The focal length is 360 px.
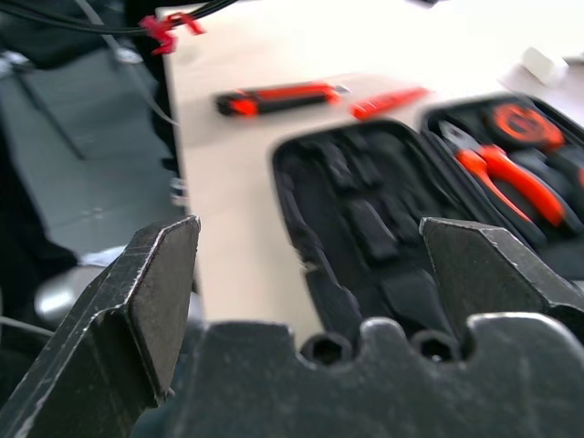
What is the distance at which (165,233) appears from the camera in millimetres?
79

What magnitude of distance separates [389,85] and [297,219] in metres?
0.231

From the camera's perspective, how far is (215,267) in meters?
0.273

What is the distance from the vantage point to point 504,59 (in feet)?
1.418

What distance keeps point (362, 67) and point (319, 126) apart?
4.71 inches

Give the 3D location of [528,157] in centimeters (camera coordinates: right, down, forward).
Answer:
(21.3, -5.3, 31.5)

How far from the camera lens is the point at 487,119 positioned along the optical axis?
34.1 centimetres

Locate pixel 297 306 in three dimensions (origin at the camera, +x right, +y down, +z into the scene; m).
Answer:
(0.008, 0.063, 0.255)

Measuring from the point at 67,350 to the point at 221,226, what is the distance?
0.244 meters

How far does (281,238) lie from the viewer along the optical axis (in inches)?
11.40

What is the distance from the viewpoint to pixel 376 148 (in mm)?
334

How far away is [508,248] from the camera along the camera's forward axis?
6.9 cm

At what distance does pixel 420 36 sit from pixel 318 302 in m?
0.404

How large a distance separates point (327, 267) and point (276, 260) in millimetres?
42

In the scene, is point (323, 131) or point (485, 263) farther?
point (323, 131)

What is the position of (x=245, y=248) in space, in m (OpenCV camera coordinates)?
(-0.032, 0.024, 0.282)

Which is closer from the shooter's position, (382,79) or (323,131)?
(323,131)

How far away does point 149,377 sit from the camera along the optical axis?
65 mm

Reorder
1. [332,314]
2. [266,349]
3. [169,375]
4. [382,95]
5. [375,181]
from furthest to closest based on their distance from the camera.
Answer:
[382,95]
[375,181]
[332,314]
[169,375]
[266,349]

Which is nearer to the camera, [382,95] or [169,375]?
[169,375]

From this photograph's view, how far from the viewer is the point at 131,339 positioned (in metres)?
0.061

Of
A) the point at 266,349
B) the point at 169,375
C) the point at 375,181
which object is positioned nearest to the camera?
the point at 266,349
